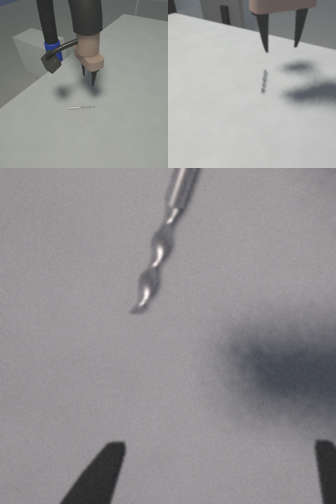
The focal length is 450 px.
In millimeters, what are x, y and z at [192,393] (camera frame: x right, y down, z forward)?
(13, 30, 237)

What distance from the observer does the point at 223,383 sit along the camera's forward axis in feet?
0.76

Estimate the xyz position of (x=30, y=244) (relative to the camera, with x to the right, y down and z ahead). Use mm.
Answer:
(-57, -39, 210)

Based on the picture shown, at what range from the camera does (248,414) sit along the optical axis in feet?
0.78

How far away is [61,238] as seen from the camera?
20.6cm

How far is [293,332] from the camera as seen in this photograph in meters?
0.21

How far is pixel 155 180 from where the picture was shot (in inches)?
7.27

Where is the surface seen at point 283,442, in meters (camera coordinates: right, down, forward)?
(0.065, 0.060, 0.244)

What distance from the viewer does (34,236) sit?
20.8 centimetres

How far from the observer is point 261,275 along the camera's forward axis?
19.6 cm

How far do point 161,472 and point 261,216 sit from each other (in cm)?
16.4

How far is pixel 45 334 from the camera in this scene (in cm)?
23.4

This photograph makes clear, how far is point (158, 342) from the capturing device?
22.4cm
